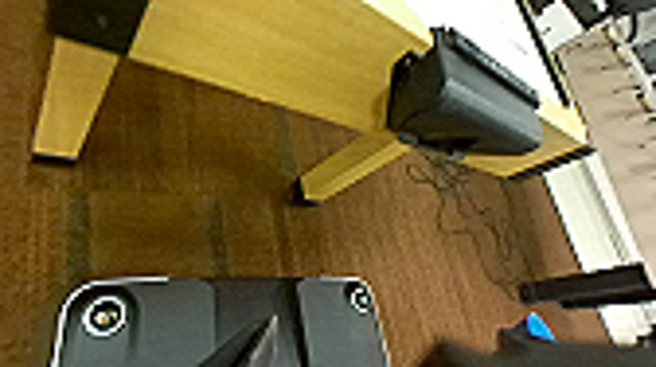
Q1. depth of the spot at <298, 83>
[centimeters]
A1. 35.1 cm

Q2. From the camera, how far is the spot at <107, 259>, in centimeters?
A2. 79.0 cm

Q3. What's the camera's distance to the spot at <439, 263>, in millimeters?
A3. 1617 mm

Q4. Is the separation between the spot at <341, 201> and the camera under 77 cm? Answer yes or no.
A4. no

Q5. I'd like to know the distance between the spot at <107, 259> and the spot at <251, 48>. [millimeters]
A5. 707 mm

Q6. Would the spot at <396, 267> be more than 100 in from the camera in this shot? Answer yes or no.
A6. no

